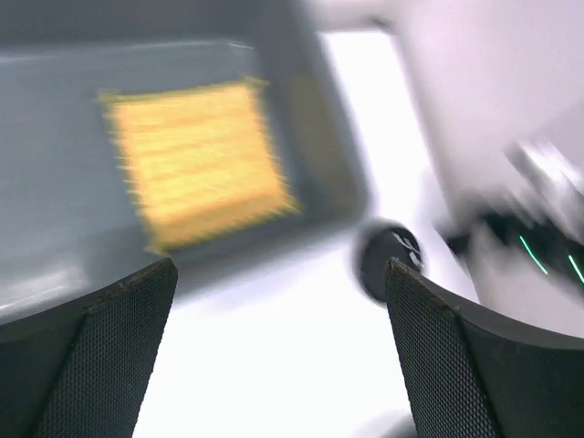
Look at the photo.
the spot at pixel 255,33 depth from viewpoint = 49.8 centimetres.
the spot at pixel 492,392 distance from viewpoint = 6.7 centimetres.
further back: the spot at pixel 579,140 or the spot at pixel 521,206 = The spot at pixel 579,140.
estimated depth of the spot at pixel 512,233 = 43.9 centimetres.
camera depth of the spot at pixel 495,203 = 46.8 centimetres.
camera-to-spot at pixel 89,192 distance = 45.2 centimetres.
